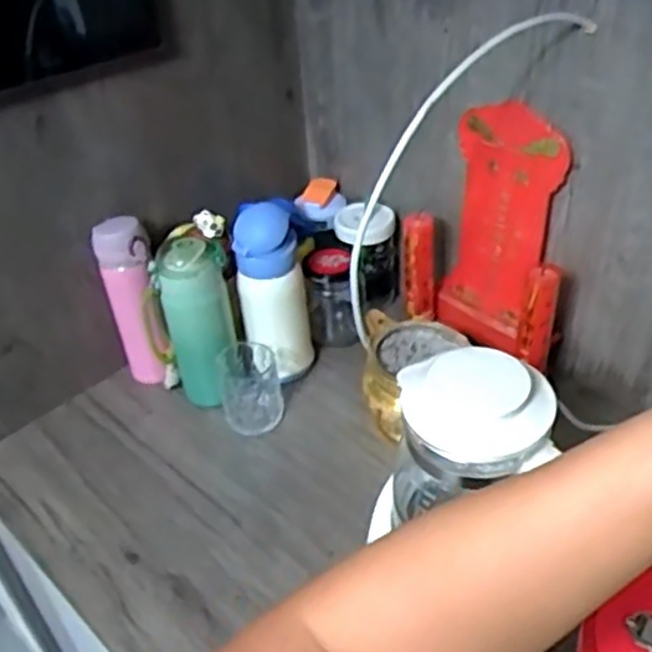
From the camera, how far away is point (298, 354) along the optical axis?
95.0cm

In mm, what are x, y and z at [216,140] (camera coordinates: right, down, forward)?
(-142, -240, 985)

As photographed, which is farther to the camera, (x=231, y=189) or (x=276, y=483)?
(x=231, y=189)

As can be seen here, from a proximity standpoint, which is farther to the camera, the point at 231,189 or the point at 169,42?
the point at 231,189

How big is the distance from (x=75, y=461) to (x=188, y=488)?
0.148 m

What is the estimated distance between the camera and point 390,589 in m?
0.293

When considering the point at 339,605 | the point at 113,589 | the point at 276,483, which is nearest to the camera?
the point at 339,605

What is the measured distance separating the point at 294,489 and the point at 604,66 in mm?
526

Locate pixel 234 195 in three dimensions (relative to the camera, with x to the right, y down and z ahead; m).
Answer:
(-0.126, -0.179, 1.043)

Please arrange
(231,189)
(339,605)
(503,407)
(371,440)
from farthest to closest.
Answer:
(231,189), (371,440), (503,407), (339,605)

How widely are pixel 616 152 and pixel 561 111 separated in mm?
69

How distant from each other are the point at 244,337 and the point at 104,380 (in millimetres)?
208

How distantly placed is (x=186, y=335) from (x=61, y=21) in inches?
31.62

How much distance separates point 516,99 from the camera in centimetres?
78.4

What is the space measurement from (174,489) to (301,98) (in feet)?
1.809

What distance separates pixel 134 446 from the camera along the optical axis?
0.881m

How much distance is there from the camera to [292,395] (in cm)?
94.3

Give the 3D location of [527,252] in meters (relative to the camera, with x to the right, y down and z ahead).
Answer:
(0.233, -0.085, 0.871)

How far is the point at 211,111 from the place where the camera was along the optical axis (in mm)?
959

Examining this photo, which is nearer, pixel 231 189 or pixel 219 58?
pixel 219 58

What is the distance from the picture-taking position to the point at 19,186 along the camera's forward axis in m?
0.814

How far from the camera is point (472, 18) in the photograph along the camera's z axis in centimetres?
79.1

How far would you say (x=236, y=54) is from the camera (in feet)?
3.113
